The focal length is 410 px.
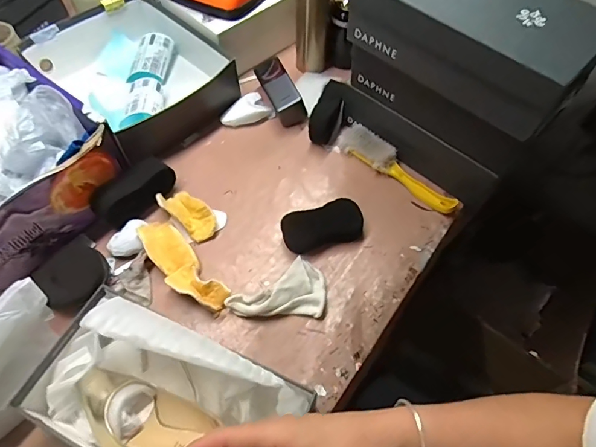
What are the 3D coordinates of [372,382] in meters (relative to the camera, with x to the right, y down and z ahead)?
(0.115, 0.242, 0.628)

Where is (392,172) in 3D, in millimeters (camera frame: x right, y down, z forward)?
(164, -87, 705)

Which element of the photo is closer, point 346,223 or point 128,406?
point 128,406

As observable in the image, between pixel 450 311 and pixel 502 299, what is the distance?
0.406m

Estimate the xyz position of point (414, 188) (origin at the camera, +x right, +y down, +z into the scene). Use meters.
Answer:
(0.198, -0.060, 0.694)

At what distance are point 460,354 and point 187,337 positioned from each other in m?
0.699

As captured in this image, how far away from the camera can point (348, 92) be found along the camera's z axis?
0.722m

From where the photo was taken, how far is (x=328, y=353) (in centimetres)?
55.7

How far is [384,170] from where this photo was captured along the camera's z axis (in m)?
0.705

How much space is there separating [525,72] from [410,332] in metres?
0.692

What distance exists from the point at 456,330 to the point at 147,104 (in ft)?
2.588

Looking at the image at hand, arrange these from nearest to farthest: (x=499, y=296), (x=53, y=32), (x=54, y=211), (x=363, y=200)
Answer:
(x=54, y=211), (x=363, y=200), (x=53, y=32), (x=499, y=296)

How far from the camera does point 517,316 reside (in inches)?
47.47

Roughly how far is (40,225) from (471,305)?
114.3 cm

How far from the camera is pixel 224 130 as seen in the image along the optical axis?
29.97 inches

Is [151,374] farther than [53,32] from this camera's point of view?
No

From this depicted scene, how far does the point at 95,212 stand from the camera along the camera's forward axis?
0.638 metres

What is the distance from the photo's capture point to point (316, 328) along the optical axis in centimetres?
57.8

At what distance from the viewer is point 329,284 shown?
61.4 centimetres

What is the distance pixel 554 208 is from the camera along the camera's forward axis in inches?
34.90

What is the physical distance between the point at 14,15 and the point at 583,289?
52.15 inches

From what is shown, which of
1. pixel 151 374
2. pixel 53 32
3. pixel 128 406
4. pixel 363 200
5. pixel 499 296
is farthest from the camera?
pixel 499 296

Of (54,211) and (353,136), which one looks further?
(353,136)
